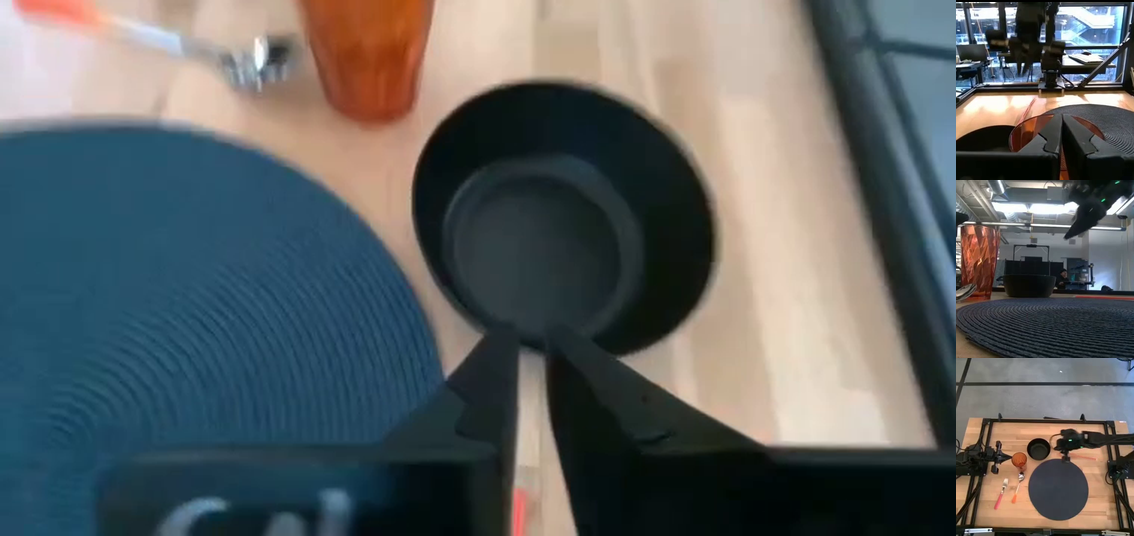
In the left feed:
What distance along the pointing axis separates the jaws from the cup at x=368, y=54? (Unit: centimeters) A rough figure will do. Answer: 22
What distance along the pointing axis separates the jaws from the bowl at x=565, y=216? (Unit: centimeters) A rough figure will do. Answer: 23
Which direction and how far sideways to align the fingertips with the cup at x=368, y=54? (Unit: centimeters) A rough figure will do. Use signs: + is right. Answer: -7
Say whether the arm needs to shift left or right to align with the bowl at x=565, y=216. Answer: right
